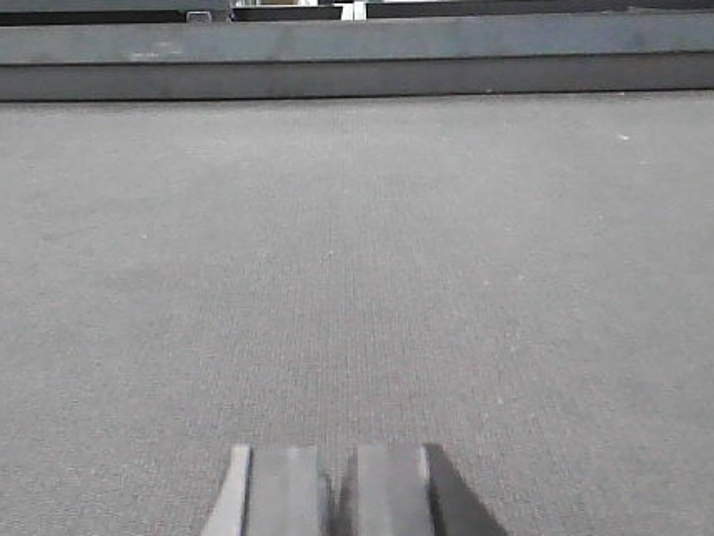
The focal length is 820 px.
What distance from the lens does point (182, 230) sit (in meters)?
0.59

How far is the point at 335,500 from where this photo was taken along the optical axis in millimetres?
101

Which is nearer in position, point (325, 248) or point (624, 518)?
point (624, 518)

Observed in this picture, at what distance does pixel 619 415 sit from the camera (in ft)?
1.23

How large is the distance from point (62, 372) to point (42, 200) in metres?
0.27

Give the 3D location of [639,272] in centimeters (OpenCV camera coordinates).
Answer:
(17.4, 0.3, 51.7)

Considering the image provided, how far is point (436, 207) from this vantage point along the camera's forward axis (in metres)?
0.62

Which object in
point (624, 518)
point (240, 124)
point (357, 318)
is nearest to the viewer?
point (624, 518)

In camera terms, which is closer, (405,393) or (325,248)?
(405,393)

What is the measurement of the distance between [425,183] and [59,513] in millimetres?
423

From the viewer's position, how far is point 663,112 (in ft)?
2.80

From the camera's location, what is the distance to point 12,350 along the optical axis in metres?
0.44

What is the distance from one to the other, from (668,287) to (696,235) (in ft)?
0.28

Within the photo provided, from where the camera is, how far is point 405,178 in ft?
2.24

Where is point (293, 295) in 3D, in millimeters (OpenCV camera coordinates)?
(-38, 17, 497)

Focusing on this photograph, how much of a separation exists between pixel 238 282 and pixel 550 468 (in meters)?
0.24

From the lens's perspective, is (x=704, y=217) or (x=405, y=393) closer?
(x=405, y=393)

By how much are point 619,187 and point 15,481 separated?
1.612 ft

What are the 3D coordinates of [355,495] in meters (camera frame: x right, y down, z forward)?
(0.000, 0.027, 0.099)

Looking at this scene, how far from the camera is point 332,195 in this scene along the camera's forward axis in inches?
25.68

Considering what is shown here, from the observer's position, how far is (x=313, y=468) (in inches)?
4.10

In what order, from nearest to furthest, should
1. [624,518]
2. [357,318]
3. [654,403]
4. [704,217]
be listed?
[624,518] → [654,403] → [357,318] → [704,217]

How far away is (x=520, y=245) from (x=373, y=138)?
27.1 centimetres
